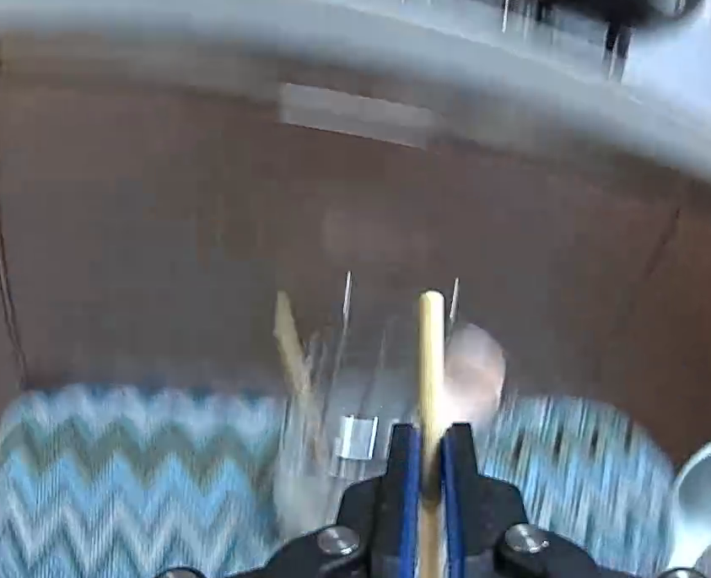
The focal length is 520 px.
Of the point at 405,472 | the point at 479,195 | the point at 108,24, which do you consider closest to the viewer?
the point at 405,472

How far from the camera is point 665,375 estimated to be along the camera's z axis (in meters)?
0.528

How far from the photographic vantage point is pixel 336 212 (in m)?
0.361

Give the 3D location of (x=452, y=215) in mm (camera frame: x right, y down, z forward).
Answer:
(71, -54, 374)

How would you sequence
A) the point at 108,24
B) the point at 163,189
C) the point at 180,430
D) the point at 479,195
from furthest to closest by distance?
the point at 180,430, the point at 479,195, the point at 163,189, the point at 108,24

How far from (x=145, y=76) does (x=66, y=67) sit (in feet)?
0.189

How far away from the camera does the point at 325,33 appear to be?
0.938 feet

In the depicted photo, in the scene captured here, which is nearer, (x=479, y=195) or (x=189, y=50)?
(x=189, y=50)

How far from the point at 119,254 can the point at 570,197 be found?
13.61 inches

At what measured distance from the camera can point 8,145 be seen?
293 mm

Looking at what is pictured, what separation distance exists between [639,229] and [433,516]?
1.268 ft

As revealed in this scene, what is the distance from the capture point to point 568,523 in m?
0.380

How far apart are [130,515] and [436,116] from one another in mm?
350

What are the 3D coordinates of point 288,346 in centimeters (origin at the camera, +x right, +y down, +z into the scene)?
(-3.3, 2.8, 25.3)

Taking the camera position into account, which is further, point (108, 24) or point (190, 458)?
point (190, 458)

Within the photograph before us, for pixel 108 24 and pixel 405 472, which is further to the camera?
pixel 108 24

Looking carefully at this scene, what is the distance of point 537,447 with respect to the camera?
1.477 feet

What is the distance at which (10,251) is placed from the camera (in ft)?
1.102

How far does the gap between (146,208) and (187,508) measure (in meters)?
0.213

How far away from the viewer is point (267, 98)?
0.309 m

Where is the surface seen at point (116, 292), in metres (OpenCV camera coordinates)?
(-0.185, 0.002, 0.370)

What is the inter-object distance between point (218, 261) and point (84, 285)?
113mm

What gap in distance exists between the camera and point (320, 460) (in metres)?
0.292
